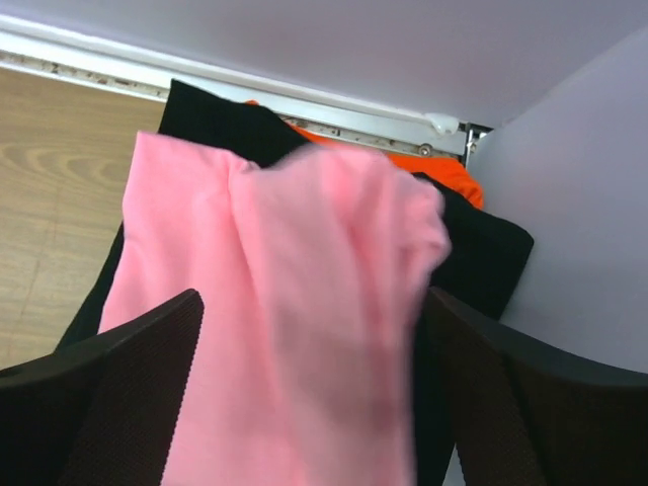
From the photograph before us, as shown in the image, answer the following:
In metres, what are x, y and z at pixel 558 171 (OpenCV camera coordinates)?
(0.146, -0.047, 0.250)

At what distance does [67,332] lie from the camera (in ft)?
0.839

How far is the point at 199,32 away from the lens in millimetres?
271

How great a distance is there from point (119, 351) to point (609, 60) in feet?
0.929

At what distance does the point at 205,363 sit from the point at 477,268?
0.184 meters

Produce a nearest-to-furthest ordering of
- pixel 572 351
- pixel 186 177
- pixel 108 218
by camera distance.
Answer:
pixel 572 351 → pixel 186 177 → pixel 108 218

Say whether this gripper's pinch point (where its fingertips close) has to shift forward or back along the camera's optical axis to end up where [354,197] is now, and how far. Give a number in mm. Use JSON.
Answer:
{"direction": "forward", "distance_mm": 101}

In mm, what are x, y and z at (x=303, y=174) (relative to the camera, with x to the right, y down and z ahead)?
(-14, -44, 250)

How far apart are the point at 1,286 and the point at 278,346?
197 millimetres

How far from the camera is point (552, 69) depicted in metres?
0.251

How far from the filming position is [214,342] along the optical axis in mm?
242

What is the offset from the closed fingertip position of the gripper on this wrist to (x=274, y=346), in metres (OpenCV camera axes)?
(-0.025, 0.040, 0.087)

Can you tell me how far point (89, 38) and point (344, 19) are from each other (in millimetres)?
196

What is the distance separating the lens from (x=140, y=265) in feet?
0.816

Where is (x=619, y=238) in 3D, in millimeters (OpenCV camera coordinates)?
(146, -4, 197)

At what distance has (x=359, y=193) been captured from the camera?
0.250m

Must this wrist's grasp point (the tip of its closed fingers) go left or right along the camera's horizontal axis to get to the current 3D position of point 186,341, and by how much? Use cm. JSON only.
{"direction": "left", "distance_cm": 4.2}

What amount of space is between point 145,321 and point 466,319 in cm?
8.9

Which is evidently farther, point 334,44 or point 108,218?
point 108,218

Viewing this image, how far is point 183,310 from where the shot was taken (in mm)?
132

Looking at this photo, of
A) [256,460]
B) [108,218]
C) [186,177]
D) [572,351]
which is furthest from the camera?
[108,218]

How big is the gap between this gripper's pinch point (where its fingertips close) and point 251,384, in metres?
0.120

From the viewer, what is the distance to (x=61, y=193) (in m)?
0.279

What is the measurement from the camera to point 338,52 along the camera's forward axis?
10.53 inches

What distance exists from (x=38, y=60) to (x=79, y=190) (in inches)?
4.11
